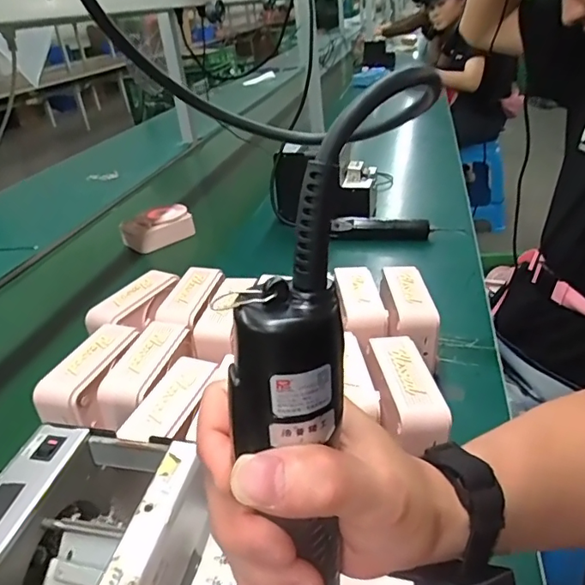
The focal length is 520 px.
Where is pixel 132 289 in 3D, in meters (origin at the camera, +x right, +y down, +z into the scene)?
(-0.198, -0.004, 0.639)

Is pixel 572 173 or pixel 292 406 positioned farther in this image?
pixel 572 173

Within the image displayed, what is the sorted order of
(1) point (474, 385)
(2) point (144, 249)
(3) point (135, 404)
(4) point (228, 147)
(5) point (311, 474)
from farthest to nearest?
(4) point (228, 147) > (2) point (144, 249) > (1) point (474, 385) > (3) point (135, 404) > (5) point (311, 474)

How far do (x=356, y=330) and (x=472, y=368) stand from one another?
0.535 feet

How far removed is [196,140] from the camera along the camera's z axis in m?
1.732

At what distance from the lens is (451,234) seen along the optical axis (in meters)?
0.918

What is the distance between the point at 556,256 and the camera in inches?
29.84

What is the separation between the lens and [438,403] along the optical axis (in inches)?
17.09

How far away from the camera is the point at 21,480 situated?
1.058 feet

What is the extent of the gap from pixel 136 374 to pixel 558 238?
2.013ft

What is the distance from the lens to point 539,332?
2.515ft

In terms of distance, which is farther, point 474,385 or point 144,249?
point 144,249

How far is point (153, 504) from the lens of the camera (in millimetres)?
304

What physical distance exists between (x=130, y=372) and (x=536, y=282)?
61.0cm

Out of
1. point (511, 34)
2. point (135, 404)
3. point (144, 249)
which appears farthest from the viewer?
point (144, 249)

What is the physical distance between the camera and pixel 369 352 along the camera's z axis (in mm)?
516

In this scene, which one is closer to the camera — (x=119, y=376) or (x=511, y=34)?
(x=119, y=376)

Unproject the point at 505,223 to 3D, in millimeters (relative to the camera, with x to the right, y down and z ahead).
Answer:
(1077, -349, 2605)

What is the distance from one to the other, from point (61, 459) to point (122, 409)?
0.136 meters

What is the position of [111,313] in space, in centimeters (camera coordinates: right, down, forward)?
(-21.0, 2.4, 59.7)

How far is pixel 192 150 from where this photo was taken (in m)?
1.671

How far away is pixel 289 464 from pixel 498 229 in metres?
2.648

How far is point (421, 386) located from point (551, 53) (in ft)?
1.725
